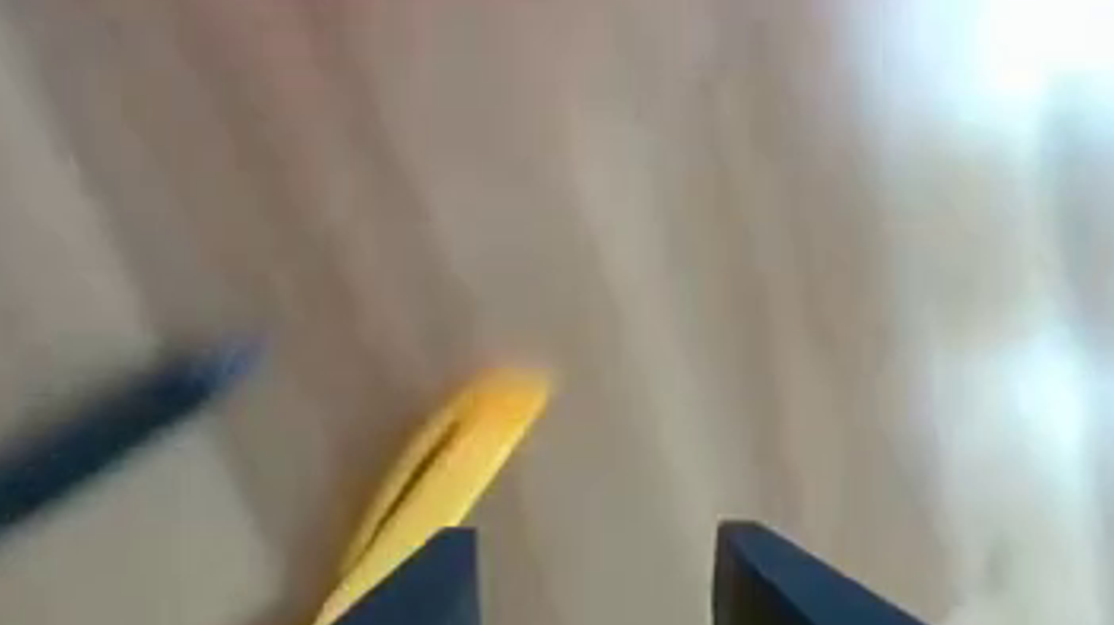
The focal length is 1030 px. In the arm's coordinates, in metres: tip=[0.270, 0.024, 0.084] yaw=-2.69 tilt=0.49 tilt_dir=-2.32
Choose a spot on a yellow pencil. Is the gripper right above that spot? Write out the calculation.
Yellow pencil: at (426, 480)
Going straight down, the gripper lands at: (333, 409)
Error right in the picture ≈ 0.015 m
Error up in the picture ≈ -0.014 m
Picture right, in the arm's axes = (cos(yaw), sin(yaw)) = (cos(-2.69), sin(-2.69)) = (-0.900, -0.436)
Picture up, in the arm's axes = (-sin(yaw), cos(yaw)) = (0.436, -0.900)
Move = error right · picture right + error up · picture up = 0.015 · (-0.900, -0.436) + (-0.014) · (0.436, -0.900) = (-0.020, 0.006) m
New position = tip + move = (0.270, 0.024) + (-0.020, 0.006) = (0.250, 0.030) m
Length of the move = √((-0.020)² + 0.006²) = 0.021 m
Lined up (within 0.02 m)? 0.021 ≥ 0.02, so no
